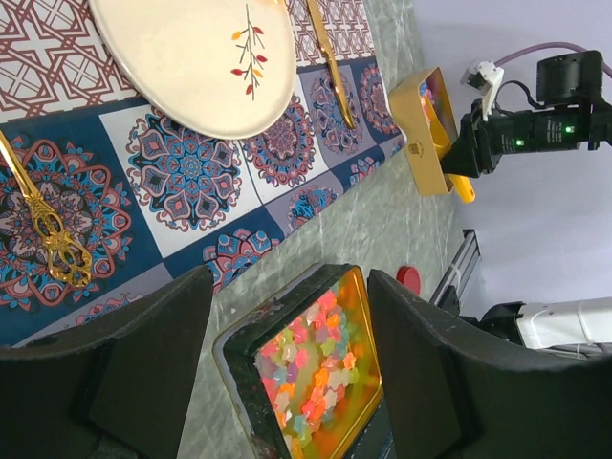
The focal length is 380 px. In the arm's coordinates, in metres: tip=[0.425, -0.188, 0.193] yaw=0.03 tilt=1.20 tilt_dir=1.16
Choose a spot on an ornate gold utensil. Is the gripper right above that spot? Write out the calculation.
Ornate gold utensil: at (69, 258)
Going straight down, the gripper lands at: (115, 274)
Gap right in the image ~ -0.031 m
Gap up in the image ~ 0.010 m
Image right, in the arm's axes = (cos(yaw), sin(yaw)) = (cos(0.03), sin(0.03)) = (1.000, 0.030)
Image up, in the arm's axes = (-sin(yaw), cos(yaw)) = (-0.030, 1.000)
Move = gap right * image right + gap up * image up = -0.031 * (1.000, 0.030) + 0.010 * (-0.030, 1.000) = (-0.031, 0.009) m
Target = tip + move = (0.425, -0.188) + (-0.031, 0.009) = (0.394, -0.179) m
Distance to move = sqrt((-0.031)**2 + 0.009**2) = 0.032 m
Lined up (within 0.02 m)? 0.032 >= 0.02, so no
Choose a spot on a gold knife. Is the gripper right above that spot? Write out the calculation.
Gold knife: at (326, 48)
Going straight down, the gripper lands at: (115, 274)
Gap right in the image ~ 0.223 m
Gap up in the image ~ 0.279 m
Image right, in the arm's axes = (cos(yaw), sin(yaw)) = (cos(0.03), sin(0.03)) = (1.000, 0.030)
Image up, in the arm's axes = (-sin(yaw), cos(yaw)) = (-0.030, 1.000)
Move = gap right * image right + gap up * image up = 0.223 * (1.000, 0.030) + 0.279 * (-0.030, 1.000) = (0.215, 0.286) m
Target = tip + move = (0.425, -0.188) + (0.215, 0.286) = (0.640, 0.098) m
Distance to move = sqrt(0.215**2 + 0.286**2) = 0.358 m
Lined up (within 0.02 m)? 0.358 >= 0.02, so no
